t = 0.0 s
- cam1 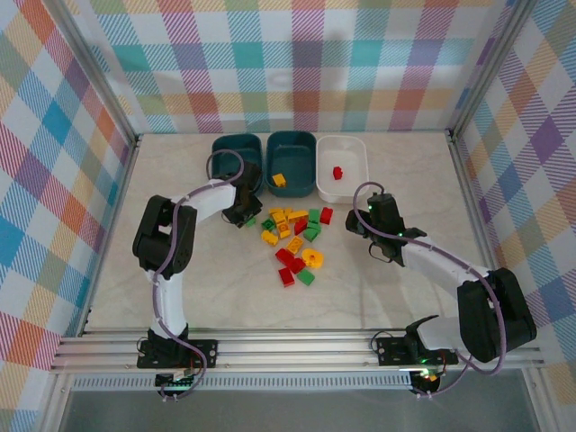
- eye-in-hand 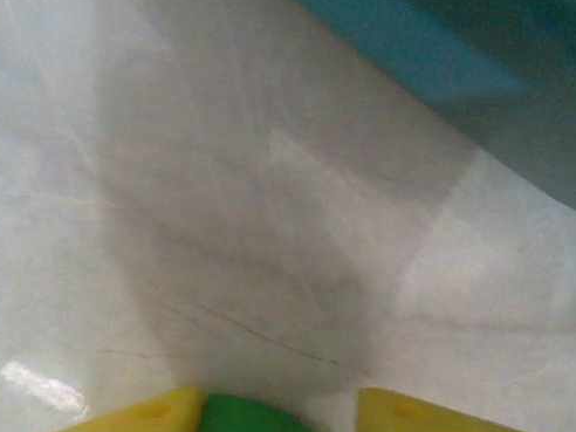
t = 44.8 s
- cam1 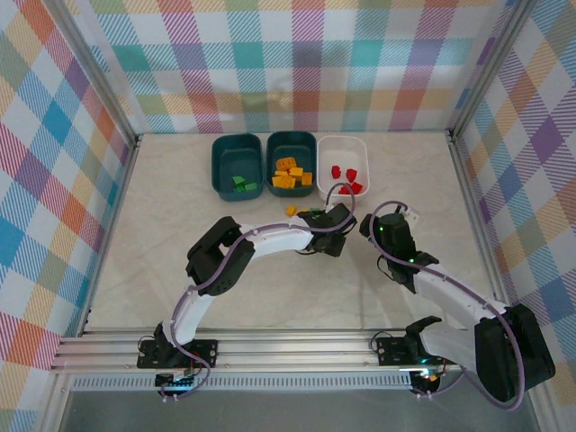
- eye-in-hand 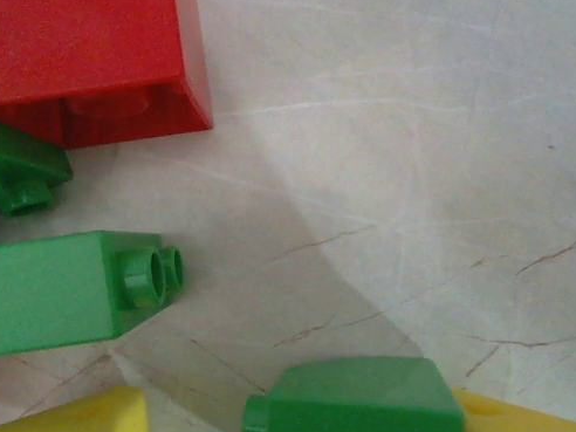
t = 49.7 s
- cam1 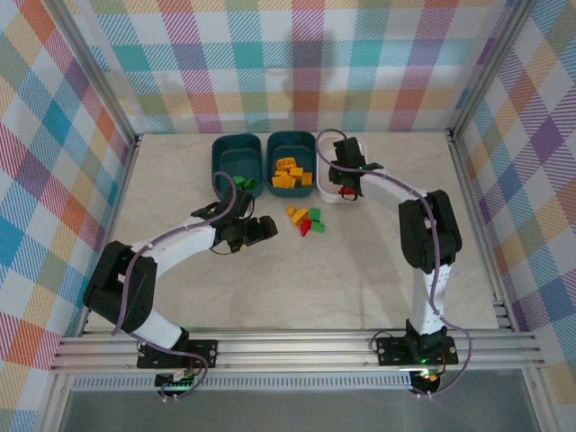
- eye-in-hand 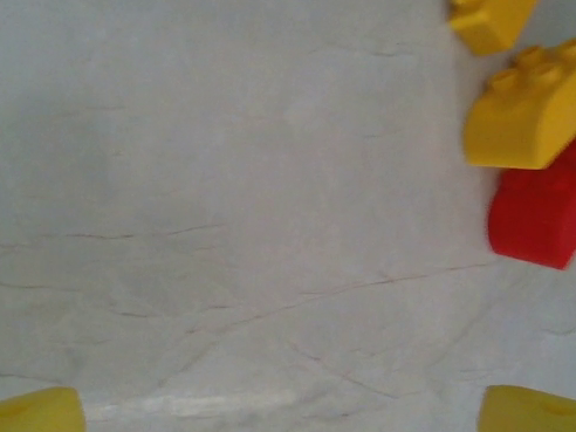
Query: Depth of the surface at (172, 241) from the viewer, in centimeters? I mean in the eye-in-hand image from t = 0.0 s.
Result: 8
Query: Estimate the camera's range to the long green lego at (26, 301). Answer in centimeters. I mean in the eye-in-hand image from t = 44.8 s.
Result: 6
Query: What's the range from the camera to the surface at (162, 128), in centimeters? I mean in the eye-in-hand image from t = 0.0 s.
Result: 8
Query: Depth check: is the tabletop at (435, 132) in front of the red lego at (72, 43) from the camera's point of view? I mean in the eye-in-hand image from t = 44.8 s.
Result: No.
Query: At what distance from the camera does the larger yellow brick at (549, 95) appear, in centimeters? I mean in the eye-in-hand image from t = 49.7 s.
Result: 15
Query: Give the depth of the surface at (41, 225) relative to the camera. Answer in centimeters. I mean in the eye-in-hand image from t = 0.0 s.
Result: 8
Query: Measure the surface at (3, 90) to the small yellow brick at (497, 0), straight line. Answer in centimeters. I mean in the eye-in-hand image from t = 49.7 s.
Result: 15
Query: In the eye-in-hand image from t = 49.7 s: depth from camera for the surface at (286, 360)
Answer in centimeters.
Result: 16
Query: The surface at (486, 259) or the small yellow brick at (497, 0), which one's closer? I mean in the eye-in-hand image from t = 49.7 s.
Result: small yellow brick at (497, 0)
